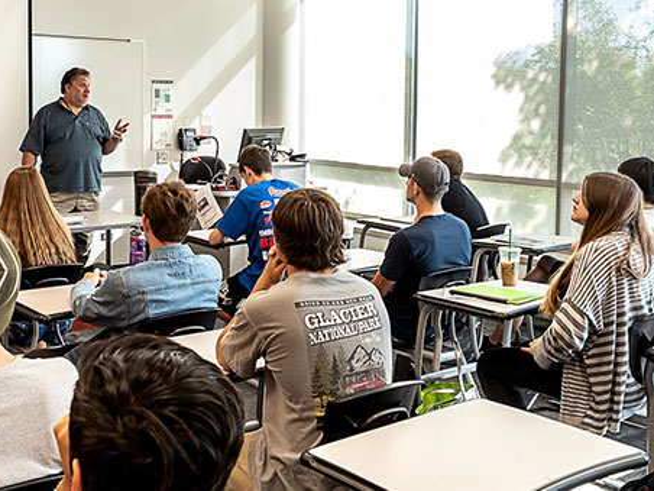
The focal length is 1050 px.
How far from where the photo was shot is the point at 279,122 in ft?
28.7

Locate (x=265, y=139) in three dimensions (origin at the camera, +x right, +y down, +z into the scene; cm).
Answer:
(-47, -81, 808)

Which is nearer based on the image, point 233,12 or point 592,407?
point 592,407

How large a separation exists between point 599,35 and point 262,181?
2488 millimetres

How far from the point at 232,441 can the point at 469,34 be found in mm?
6522

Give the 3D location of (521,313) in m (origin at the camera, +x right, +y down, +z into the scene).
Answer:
(0.69, 0.24, 3.69)

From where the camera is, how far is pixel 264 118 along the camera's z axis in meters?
8.87

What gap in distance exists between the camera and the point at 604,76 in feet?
20.8

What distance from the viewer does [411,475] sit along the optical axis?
6.65ft

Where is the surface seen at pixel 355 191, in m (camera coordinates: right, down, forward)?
(0.23, -0.44, 8.54)

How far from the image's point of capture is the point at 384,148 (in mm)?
8194

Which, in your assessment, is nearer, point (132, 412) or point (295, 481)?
point (132, 412)

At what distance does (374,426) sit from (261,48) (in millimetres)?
6602

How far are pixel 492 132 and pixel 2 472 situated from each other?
18.8 ft

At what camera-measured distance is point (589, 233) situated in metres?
3.48

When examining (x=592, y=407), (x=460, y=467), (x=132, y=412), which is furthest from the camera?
(x=592, y=407)

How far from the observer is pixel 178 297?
142 inches

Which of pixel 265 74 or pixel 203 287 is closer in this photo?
pixel 203 287

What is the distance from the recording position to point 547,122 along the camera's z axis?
22.2 ft

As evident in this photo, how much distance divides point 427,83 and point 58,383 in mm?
6132

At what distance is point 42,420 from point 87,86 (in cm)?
552

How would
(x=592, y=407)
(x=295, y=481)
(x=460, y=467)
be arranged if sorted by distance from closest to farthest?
(x=460, y=467), (x=295, y=481), (x=592, y=407)

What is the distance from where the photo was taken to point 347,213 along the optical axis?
28.0 feet
